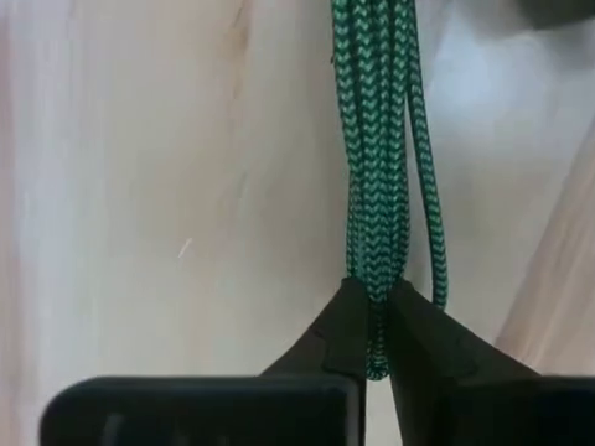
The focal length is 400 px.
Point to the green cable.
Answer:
(383,149)

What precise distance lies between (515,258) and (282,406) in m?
0.090

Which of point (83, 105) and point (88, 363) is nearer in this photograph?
point (83, 105)

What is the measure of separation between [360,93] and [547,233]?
62mm

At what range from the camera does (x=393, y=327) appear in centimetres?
8.4

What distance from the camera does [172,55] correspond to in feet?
0.298

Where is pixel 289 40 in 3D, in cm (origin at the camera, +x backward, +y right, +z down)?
(-8.8, -0.2, -4.0)

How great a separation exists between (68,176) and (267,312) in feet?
0.196

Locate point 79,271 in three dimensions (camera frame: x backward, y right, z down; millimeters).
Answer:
(-111, -57, 13)

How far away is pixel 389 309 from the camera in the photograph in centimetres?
8.9

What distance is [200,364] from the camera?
0.119m

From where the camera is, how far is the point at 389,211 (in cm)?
9.4

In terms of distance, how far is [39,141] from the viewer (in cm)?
9.9

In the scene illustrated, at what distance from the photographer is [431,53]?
87mm

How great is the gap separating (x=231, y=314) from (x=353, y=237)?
4.1 cm

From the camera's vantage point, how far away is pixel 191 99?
94 millimetres

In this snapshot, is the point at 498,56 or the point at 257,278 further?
the point at 257,278
